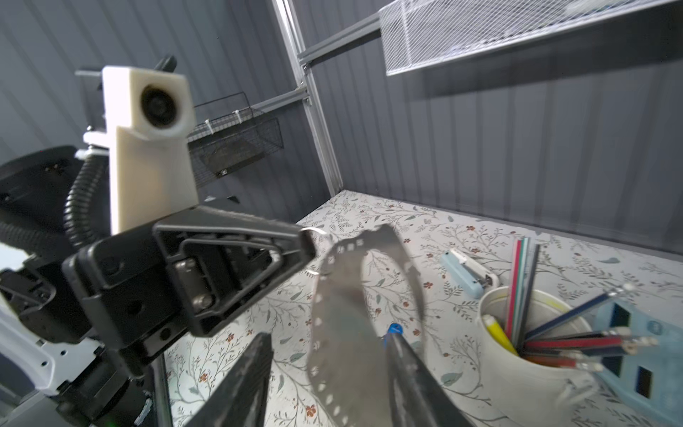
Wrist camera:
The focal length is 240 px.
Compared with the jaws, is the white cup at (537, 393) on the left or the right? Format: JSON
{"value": "right"}
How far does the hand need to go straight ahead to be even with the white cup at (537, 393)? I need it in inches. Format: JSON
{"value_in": 3}
